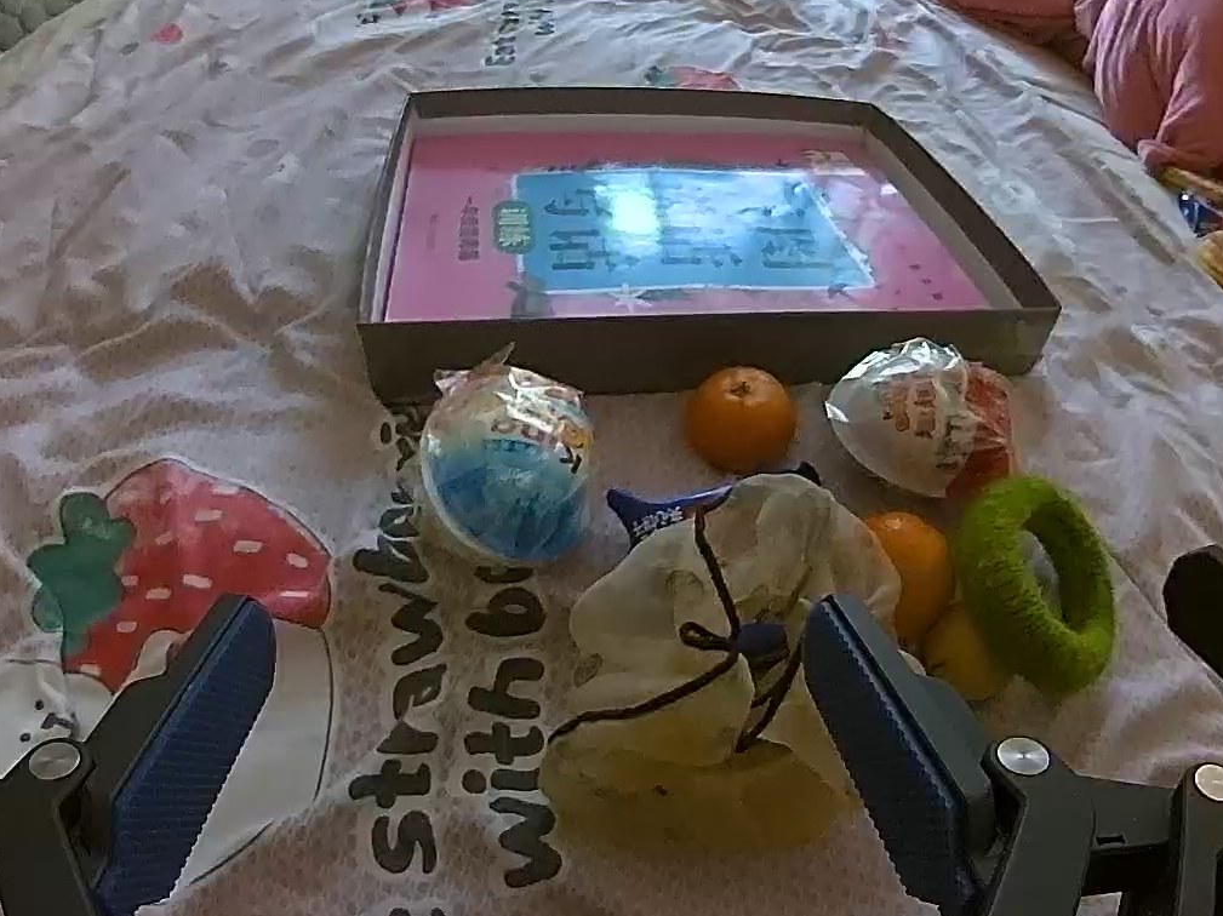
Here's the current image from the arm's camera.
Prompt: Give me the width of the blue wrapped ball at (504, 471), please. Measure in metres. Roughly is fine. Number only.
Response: 0.05

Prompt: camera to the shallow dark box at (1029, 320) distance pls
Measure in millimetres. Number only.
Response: 280

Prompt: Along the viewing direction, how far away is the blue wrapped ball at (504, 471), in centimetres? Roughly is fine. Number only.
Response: 19

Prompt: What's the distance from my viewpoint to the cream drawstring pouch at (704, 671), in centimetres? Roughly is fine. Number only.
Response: 15

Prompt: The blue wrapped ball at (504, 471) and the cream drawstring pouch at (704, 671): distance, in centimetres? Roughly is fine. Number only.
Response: 7

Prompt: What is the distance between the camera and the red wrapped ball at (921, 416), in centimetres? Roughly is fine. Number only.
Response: 22

